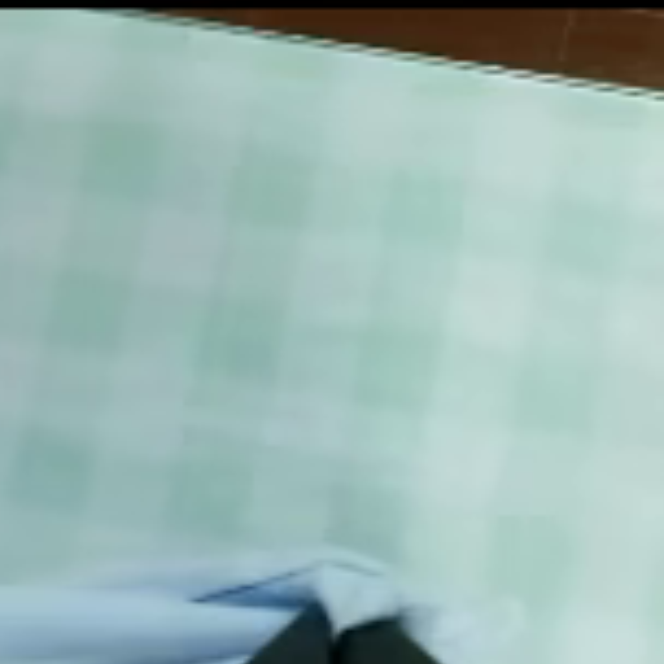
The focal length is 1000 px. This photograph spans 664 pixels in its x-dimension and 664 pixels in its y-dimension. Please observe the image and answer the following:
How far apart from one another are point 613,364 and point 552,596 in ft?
0.395

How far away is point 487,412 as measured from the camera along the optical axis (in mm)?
493

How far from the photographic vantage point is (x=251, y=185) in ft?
1.770

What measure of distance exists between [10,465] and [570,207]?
314 mm

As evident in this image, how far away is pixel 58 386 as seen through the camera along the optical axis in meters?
0.507

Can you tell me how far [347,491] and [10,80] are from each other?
0.946ft

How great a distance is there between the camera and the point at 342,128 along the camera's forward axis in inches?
21.44

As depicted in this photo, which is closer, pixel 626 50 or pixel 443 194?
pixel 443 194

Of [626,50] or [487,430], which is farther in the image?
[626,50]

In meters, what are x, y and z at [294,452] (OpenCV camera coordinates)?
(-0.018, 0.060, 0.494)

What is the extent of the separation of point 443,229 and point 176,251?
14.0cm

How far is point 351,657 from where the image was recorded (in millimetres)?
165

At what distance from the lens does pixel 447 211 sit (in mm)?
530

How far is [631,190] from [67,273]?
29.6cm

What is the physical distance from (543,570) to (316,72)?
0.287 m

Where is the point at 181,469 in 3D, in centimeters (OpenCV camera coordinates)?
(-7.5, 6.9, 49.5)

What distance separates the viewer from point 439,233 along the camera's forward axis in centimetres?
52.8

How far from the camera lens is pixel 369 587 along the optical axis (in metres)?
0.478

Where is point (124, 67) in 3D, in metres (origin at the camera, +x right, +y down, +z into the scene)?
(-0.112, -0.142, 0.558)

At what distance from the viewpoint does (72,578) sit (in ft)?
1.587
